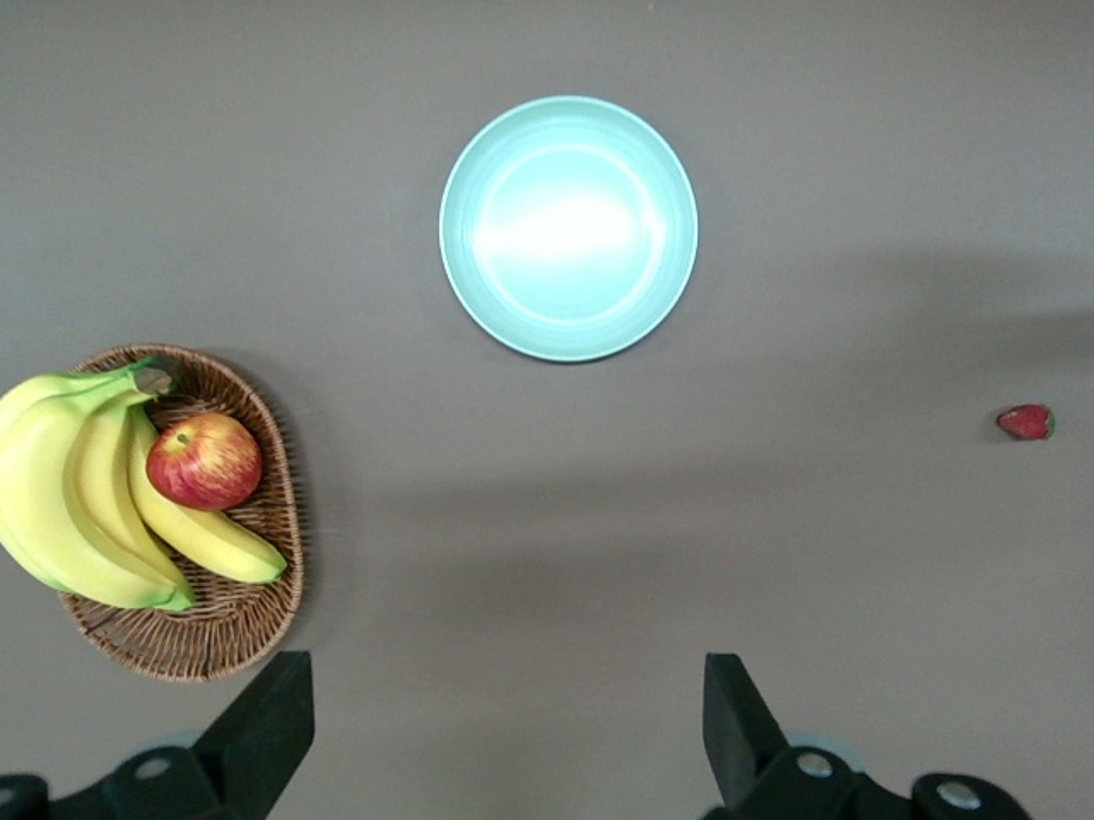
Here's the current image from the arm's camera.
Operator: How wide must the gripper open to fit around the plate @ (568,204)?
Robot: 19.6 cm
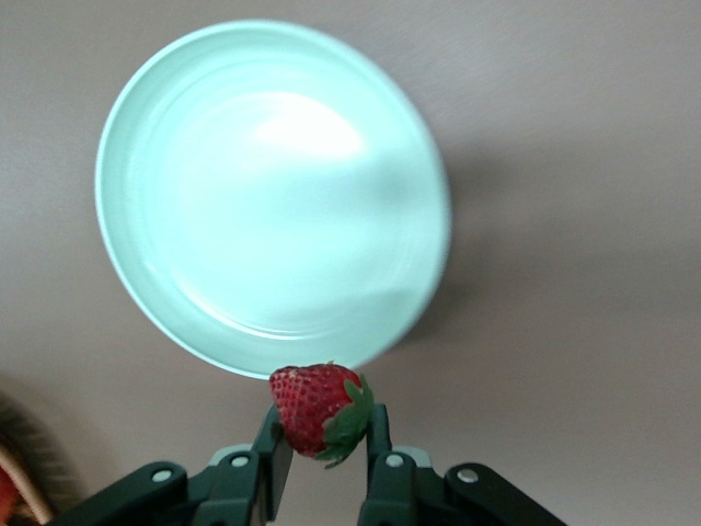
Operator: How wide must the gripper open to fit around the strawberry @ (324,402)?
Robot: 3.3 cm
